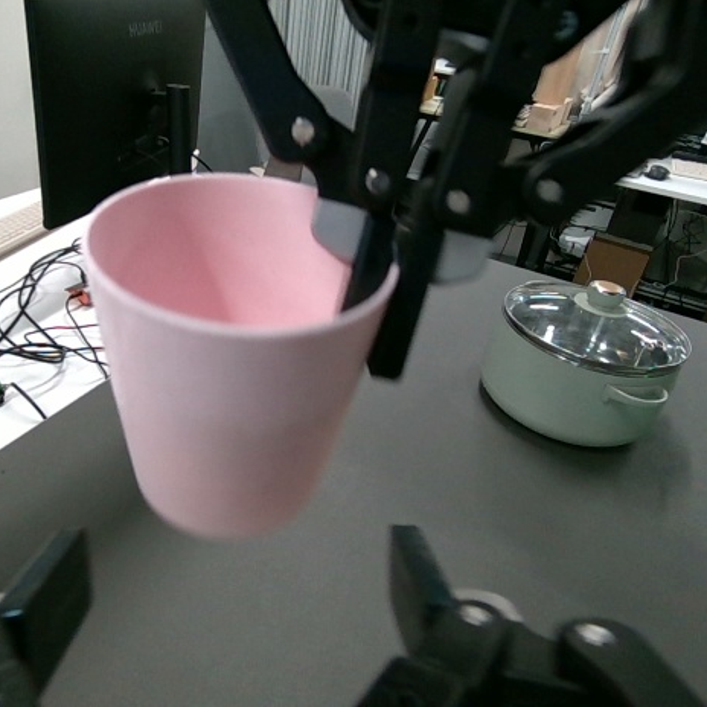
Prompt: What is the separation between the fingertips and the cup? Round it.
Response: 7 cm.

